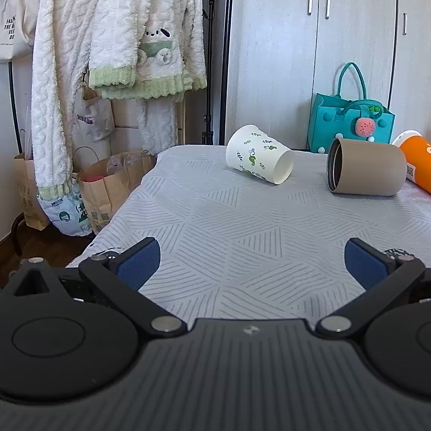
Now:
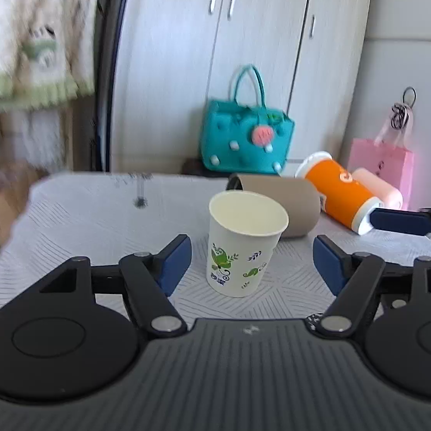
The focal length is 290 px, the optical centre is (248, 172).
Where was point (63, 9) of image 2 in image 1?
[174, 14]
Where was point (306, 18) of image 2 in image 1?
[397, 16]
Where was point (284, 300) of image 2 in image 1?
[371, 236]
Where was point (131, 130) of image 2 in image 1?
[242, 123]
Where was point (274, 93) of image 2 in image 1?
[374, 88]
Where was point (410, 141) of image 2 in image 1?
out of view
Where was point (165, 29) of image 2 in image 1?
[269, 31]
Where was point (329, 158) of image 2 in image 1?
[418, 135]
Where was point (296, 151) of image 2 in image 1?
hidden
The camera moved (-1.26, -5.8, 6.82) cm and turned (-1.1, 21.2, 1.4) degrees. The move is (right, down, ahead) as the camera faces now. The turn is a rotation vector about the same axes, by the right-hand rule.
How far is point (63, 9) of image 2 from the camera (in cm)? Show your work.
Match in image 1: (174, 14)
Lens distortion: too large to triangulate
Estimated depth ≈ 52.1 cm
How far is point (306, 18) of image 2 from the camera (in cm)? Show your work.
Match in image 1: (397, 16)
Lens distortion: too large to triangulate
Estimated depth ≈ 103.4 cm
